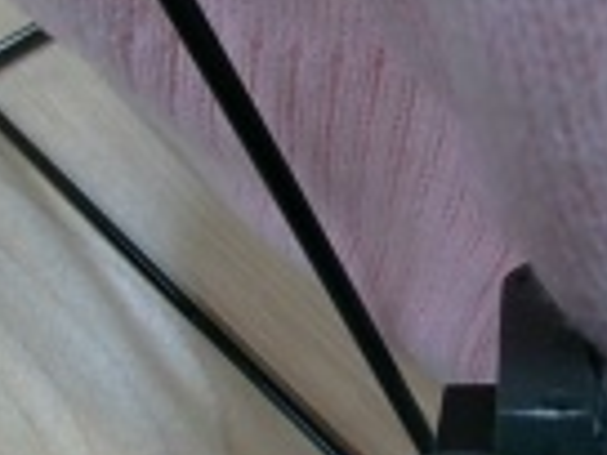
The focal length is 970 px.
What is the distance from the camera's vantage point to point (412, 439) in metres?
0.18

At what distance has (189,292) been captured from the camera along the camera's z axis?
22.1 centimetres

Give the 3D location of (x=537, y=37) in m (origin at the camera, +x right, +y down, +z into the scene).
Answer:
(0.016, -0.014, 0.067)

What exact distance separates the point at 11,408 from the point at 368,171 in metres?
0.10

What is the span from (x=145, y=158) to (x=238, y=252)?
3.6 centimetres

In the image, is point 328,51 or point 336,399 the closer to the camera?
point 328,51

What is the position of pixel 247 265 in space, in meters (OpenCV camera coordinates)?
(-0.011, 0.008, 0.222)

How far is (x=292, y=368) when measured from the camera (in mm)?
207

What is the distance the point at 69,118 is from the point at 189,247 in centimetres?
5.0

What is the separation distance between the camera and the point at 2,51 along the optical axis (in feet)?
0.86

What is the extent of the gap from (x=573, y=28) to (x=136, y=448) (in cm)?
15.6

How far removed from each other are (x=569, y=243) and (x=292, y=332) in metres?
0.14

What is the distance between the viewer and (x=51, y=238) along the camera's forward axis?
0.766 ft

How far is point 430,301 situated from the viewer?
149 millimetres

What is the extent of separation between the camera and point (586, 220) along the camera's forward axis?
0.251ft

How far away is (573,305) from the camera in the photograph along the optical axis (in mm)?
84

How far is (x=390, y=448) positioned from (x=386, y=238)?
62 mm

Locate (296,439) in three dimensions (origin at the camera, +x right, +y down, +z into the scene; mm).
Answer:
(-1, 42, 198)

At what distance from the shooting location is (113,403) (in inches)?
8.21
